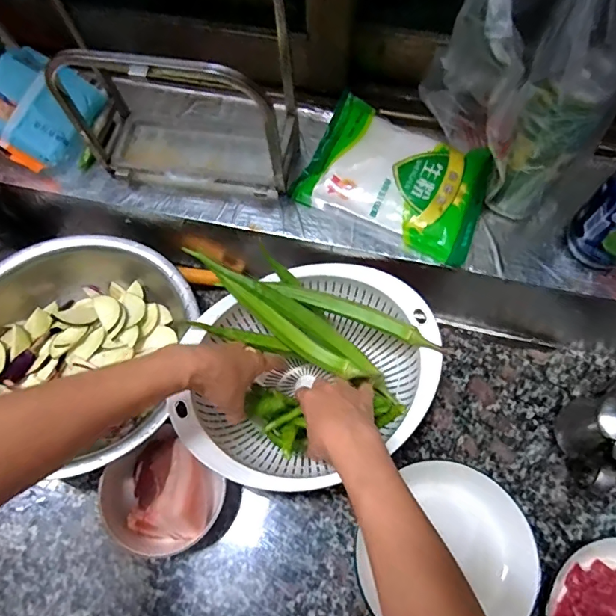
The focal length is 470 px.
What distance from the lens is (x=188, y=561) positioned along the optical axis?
0.501 metres

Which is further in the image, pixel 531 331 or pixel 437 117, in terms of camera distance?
pixel 531 331

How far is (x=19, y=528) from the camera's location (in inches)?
20.18

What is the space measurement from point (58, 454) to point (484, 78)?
473mm

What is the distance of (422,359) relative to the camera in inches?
19.02

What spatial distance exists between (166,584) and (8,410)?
0.986 ft

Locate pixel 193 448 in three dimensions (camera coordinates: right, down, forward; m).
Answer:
(-0.110, 0.135, 0.451)

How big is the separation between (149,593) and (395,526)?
30.5 cm

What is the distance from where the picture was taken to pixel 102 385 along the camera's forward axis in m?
0.342

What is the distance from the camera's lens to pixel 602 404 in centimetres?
47.4

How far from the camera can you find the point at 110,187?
0.554m

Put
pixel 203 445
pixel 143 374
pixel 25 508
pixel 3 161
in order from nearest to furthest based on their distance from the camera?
1. pixel 143 374
2. pixel 203 445
3. pixel 25 508
4. pixel 3 161

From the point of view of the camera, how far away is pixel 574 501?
515 mm

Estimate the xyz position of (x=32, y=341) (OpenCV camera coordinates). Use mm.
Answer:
(-331, 40, 564)

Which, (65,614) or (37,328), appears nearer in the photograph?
(65,614)

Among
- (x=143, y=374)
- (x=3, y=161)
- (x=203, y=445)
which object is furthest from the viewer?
(x=3, y=161)

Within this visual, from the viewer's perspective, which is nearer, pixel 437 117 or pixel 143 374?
pixel 143 374

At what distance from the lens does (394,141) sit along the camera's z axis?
52.6cm

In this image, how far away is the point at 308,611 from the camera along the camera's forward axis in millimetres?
477

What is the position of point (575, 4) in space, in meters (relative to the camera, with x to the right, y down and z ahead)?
(0.179, -0.203, 0.314)

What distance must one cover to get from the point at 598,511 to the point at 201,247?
0.559m

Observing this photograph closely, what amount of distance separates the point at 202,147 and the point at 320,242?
7.12 inches

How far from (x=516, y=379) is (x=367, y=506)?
31.4 centimetres
